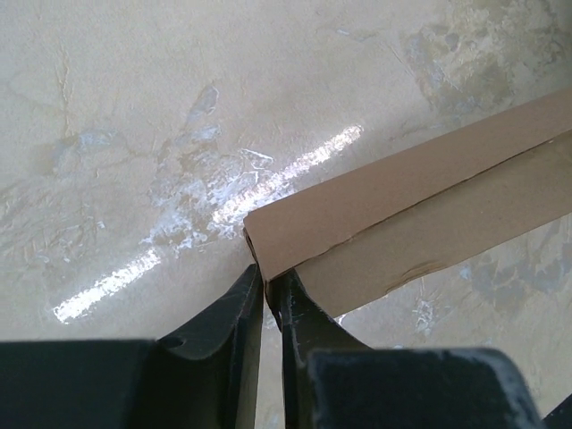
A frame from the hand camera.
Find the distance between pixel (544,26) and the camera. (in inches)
The depth is 11.2 in.
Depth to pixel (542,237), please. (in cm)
Maybe 26.8 cm.
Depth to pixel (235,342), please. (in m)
That's 0.078 m.
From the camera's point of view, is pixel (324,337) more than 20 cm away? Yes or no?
No
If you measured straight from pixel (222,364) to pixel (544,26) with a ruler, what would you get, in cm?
About 36.3 cm.
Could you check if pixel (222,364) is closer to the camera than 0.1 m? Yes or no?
Yes
